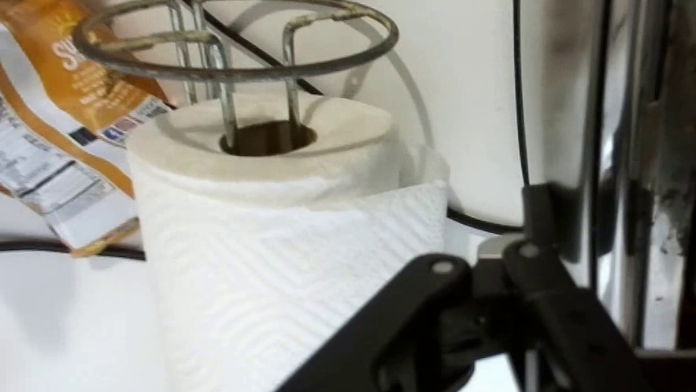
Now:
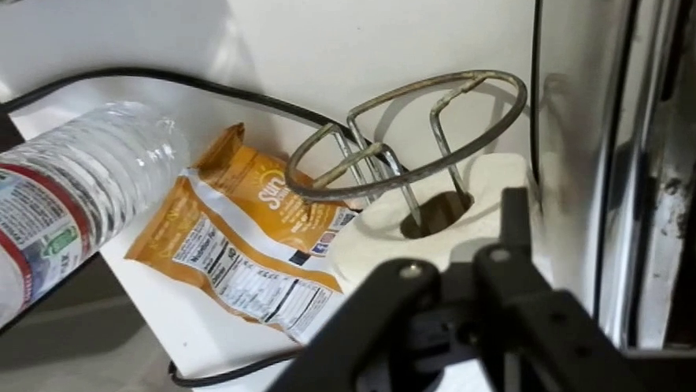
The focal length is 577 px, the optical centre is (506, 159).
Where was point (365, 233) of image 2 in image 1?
[165, 132]
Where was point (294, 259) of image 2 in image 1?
[76, 135]
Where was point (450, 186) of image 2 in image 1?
[284, 114]
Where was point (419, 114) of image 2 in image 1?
[282, 27]
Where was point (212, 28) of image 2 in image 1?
out of view
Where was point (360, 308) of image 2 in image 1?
on the gripper
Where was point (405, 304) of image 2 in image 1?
on the gripper
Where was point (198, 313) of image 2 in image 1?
out of view
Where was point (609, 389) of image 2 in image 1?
on the gripper
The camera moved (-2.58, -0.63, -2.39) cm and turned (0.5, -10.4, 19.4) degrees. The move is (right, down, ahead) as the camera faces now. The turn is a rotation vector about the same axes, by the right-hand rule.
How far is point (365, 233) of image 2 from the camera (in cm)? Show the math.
Same point in image 1: (165, 132)
Lens distortion: small
Corrected for the turn = (165, 132) rotated by (-0.5, 10.4, -19.4) degrees = (302, 228)
Shift in x = 302 - 365 = -63 px
Pixels from centre = 302 - 506 = -204 px
Depth = (focal length · move right - pixels from centre · move ahead) / shift = (577 · (-2.58) - (-204) · (-2.39)) / (-63) = (-1488.66 - 487.56) / (-63) = -1976.22 / (-63) = 31.4 cm
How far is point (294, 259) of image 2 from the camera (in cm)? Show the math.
Same point in image 1: (76, 135)
Lens distortion: small
Corrected for the turn = (76, 135) rotated by (-0.5, 10.4, -19.4) degrees = (234, 255)
Shift in x = 234 - 294 = -60 px
Pixels from centre = 234 - 506 = -272 px
Depth = (focal length · move right - pixels from centre · move ahead) / shift = (577 · (-2.58) - (-272) · (-2.39)) / (-60) = (-1488.66 - 650.08) / (-60) = -2138.74 / (-60) = 35.6 cm
